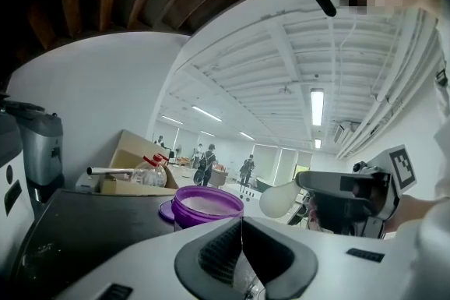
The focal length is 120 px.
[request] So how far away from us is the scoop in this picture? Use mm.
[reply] 167 millimetres
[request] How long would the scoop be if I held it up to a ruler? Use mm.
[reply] 66 millimetres
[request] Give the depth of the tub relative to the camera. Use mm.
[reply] 319 millimetres
